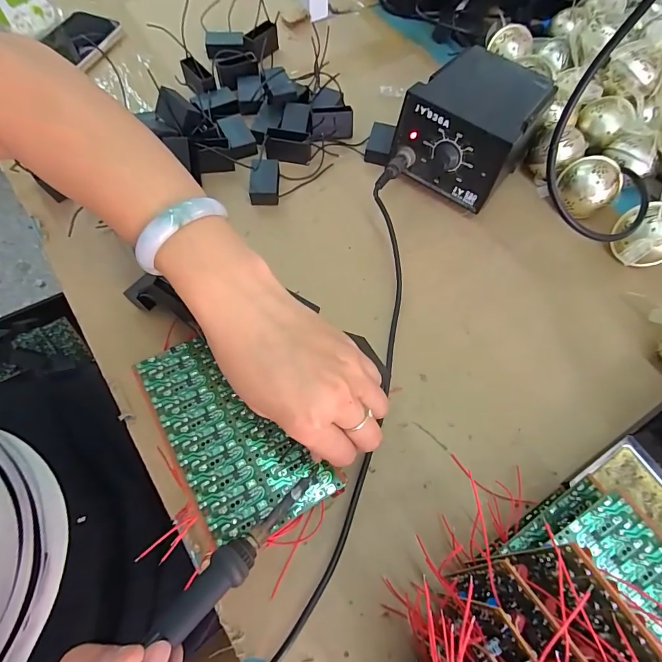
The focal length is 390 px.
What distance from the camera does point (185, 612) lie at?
195 millimetres

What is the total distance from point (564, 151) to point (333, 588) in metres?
0.464

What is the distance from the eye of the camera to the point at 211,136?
1.377 ft

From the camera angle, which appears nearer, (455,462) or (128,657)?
(128,657)

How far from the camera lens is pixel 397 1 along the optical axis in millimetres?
585

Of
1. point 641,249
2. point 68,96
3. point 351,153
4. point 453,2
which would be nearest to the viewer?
point 68,96

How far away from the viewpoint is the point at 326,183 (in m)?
0.431

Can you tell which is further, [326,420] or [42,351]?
[42,351]

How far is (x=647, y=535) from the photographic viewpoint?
228 mm

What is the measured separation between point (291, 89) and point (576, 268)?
36.8 centimetres

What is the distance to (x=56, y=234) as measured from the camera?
387 mm

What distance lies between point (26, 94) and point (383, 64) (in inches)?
17.89

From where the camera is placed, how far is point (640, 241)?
36.1 centimetres

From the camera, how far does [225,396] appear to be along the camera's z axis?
0.295 meters

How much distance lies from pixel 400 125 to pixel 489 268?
0.560 feet

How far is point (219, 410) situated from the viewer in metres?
0.290

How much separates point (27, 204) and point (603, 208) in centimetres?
58.4

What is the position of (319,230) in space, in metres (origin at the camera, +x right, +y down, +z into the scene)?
(-0.011, -0.103, 0.403)

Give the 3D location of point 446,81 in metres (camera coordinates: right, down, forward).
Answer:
(0.113, -0.241, 0.377)

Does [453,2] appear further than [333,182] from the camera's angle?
Yes

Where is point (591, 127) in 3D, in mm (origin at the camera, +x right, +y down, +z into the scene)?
(301, -234, 443)

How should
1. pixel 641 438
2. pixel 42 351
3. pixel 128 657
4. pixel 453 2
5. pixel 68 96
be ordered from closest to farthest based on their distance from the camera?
1. pixel 128 657
2. pixel 68 96
3. pixel 641 438
4. pixel 453 2
5. pixel 42 351

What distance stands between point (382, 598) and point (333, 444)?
129 mm
